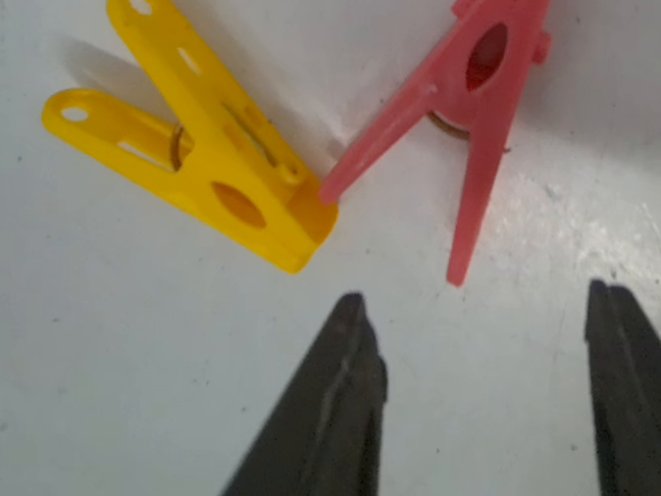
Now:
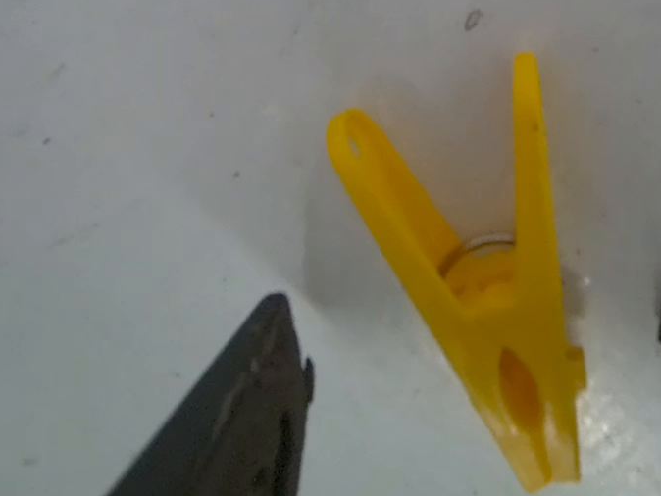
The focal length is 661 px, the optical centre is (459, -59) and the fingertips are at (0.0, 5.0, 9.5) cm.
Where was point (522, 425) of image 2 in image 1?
[255, 225]
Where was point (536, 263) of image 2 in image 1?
[187, 120]
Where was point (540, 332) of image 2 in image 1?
[222, 159]
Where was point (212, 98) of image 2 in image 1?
out of view
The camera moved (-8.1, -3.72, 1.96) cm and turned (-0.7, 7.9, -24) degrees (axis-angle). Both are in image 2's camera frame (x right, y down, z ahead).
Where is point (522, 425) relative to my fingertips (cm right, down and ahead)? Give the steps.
In image 1: (255, 225)
Lens distortion: small
Corrected for the turn = (255, 225) rotated by (0.7, -7.9, 24) degrees = (49, 101)
Shift in x = 49 - 522 = -473 px
Pixels from centre = 49 - 459 = -410 px
Depth = (focal length * move right - pixels from centre * move ahead) / shift = (661 * (-8.1) - (-410) * 1.96) / (-473) = (-5354.1 - (-803.6)) / (-473) = -4550.5 / (-473) = 9.6 cm
Right of the camera ~ 0.9 cm
Down from the camera ~ 6.6 cm
Offset = (right, down, depth) - fingertips = (0.9, 6.6, 9.6) - (0.0, 5.0, 9.5) = (0.9, 1.6, 0.1) cm
If I closed now, would that point be between the fingertips? maybe
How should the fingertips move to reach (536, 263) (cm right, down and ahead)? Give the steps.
In image 1: (187, 120)
Lens distortion: small
Corrected for the turn = (187, 120) rotated by (0.7, -7.9, 24) degrees = (23, -30)
Shift in x = 23 - 536 = -513 px
Pixels from centre = 23 - 459 = -436 px
Depth = (focal length * move right - pixels from centre * move ahead) / shift = (661 * (-8.1) - (-436) * 1.96) / (-513) = (-5354.1 - (-854.56)) / (-513) = -4499.54 / (-513) = 8.8 cm
Right of the camera ~ 1.0 cm
Down from the camera ~ 4.0 cm
Offset = (right, down, depth) - fingertips = (1.0, 4.0, 8.8) - (0.0, 5.0, 9.5) = (1.0, -1.0, -0.7) cm
If I closed now, would that point be between the fingertips? maybe
